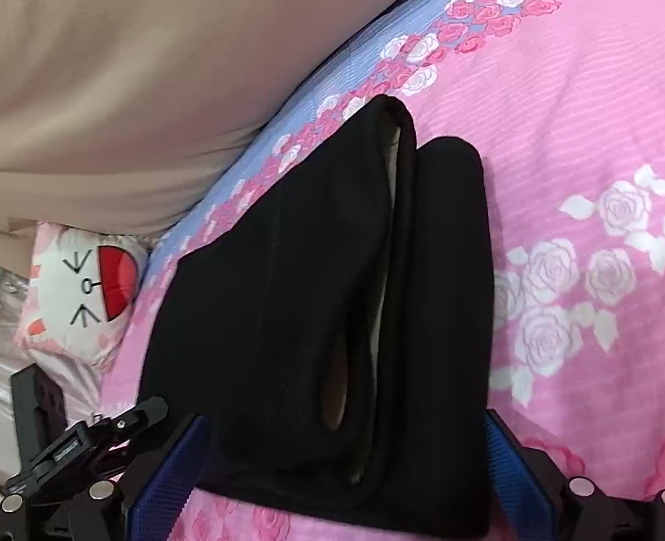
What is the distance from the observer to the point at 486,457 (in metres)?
0.095

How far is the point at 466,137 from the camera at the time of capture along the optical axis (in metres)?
0.186

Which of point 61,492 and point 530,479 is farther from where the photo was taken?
point 61,492

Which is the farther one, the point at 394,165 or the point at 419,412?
the point at 394,165

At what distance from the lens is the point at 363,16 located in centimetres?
35.0

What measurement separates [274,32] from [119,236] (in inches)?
27.80

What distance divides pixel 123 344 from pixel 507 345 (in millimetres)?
875

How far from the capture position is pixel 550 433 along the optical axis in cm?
9.0

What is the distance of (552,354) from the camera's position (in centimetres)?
10.2

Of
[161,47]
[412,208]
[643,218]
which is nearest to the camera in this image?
[643,218]

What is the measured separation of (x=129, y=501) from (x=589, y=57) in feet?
0.887

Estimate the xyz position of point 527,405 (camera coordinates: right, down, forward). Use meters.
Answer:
(0.065, 0.043, 0.100)

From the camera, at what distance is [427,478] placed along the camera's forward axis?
0.098m

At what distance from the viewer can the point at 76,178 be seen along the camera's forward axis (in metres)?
0.548

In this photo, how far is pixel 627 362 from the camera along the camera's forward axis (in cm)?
8.0

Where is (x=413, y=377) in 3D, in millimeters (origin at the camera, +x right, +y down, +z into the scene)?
(28, 36, 117)

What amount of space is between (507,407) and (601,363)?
3.6 cm

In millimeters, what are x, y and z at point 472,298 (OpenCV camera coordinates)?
(50, 9, 123)

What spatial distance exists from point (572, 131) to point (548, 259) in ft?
0.226

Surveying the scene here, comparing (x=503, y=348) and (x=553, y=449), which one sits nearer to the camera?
(x=553, y=449)

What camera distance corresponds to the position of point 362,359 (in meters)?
0.121

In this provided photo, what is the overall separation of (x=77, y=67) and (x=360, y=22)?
14.03 inches

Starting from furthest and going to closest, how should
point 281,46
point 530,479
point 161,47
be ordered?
point 281,46 → point 161,47 → point 530,479
